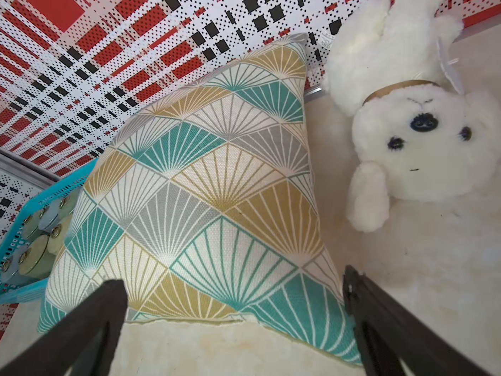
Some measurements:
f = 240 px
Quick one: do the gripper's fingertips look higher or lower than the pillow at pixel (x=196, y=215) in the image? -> In the image, the gripper's fingertips appear lower than the pillow at pixel (x=196, y=215).
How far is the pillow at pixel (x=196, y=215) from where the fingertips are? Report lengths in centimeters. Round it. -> Something like 13 centimeters.
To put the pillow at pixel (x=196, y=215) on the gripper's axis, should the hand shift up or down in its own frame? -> Move down.
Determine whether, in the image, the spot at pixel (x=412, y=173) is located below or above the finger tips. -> The spot at pixel (x=412, y=173) appears above the finger tips in the image.
